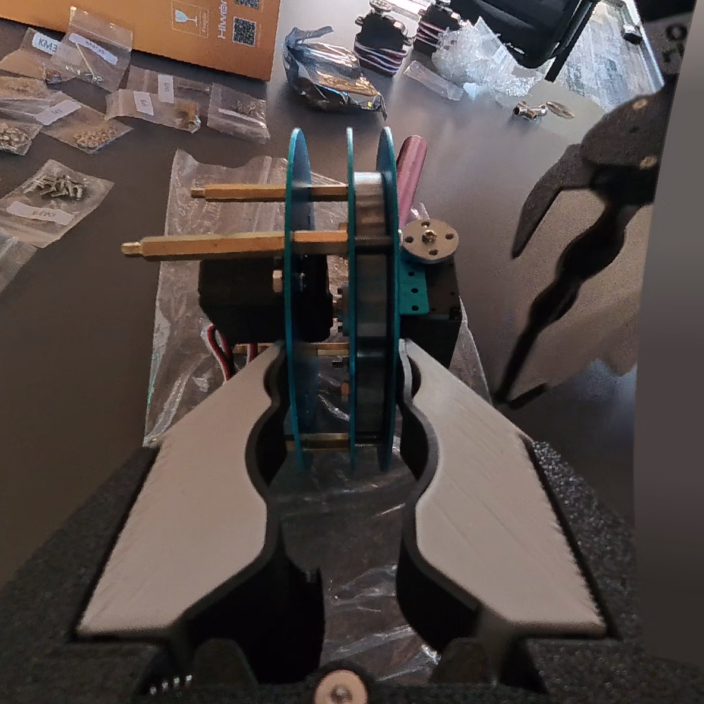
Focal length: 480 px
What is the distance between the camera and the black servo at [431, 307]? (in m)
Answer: approx. 0.158m
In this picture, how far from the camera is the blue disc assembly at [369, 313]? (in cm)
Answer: approx. 13.0cm
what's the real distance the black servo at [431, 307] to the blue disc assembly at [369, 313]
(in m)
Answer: approx. 0.036m
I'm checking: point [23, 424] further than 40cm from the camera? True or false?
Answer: false
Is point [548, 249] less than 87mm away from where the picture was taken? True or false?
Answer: false
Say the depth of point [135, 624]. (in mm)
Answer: approx. 60mm
